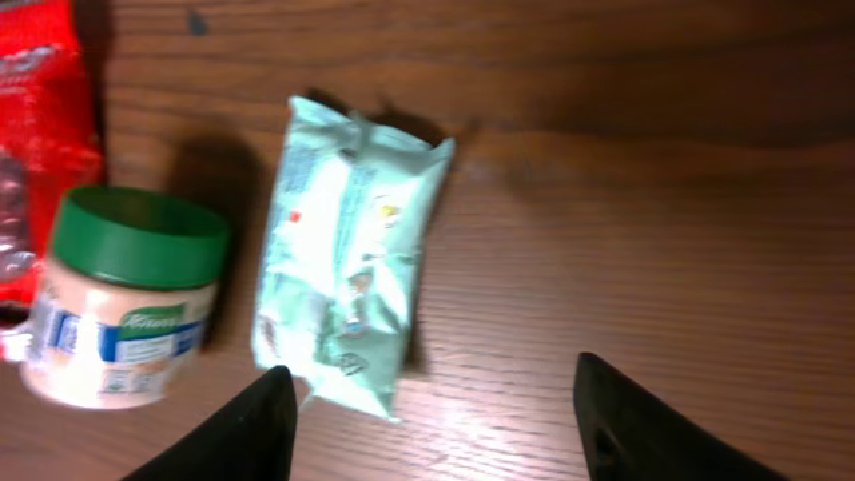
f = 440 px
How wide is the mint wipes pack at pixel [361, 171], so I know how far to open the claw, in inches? 2.7 in
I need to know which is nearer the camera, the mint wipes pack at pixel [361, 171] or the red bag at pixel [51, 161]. the mint wipes pack
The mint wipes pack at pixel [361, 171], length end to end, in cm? 11.6 cm
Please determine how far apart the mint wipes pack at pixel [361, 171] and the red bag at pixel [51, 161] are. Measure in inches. 6.9 in
